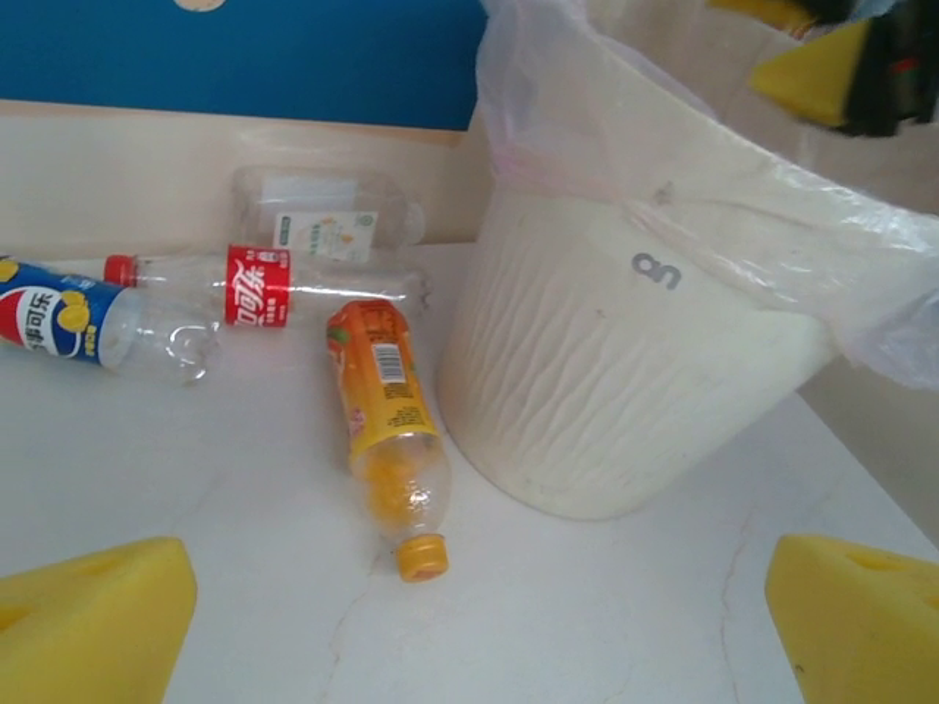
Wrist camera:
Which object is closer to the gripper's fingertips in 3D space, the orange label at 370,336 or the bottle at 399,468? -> bottle
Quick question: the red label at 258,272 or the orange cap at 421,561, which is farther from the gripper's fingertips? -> red label
